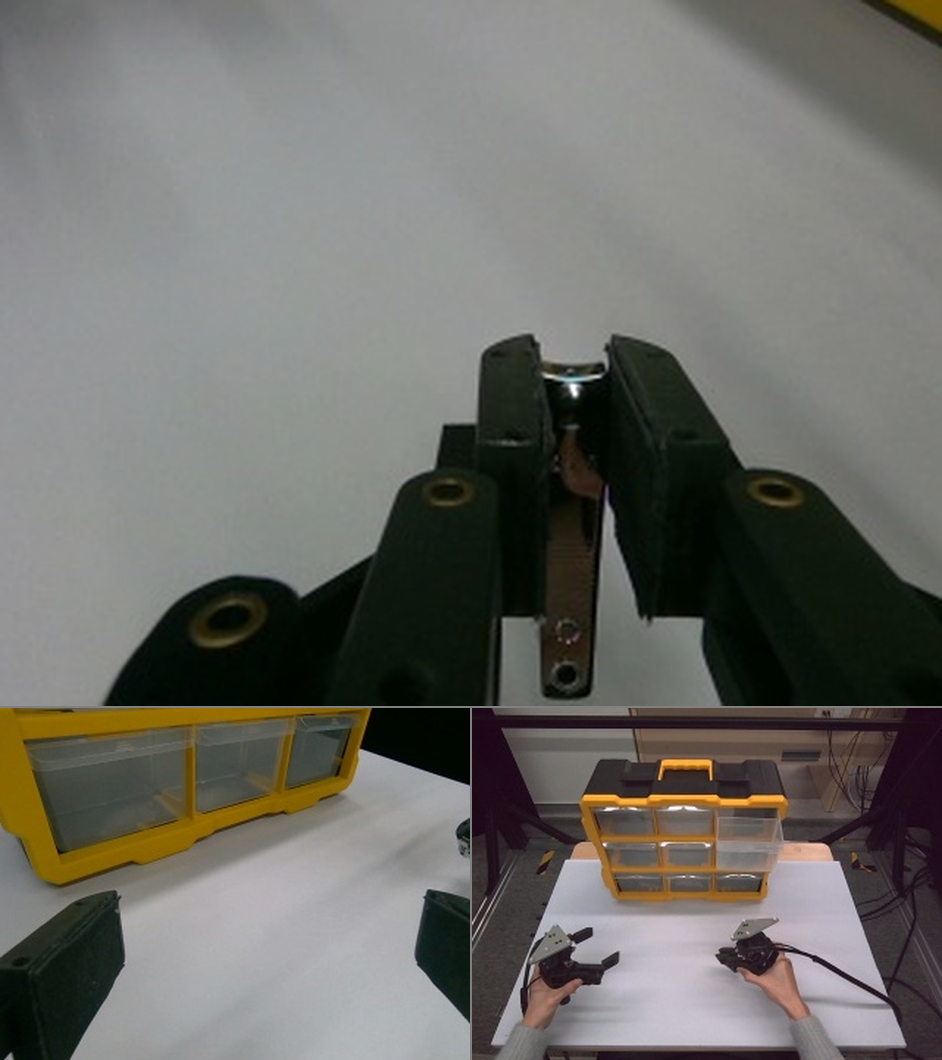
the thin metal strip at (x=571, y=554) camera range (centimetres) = 8.9
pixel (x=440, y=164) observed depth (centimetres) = 20.8
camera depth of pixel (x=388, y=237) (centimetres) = 19.6
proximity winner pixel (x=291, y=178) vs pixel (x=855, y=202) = pixel (x=855, y=202)
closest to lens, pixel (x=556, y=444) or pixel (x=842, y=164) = pixel (x=556, y=444)
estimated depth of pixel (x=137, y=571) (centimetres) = 15.7
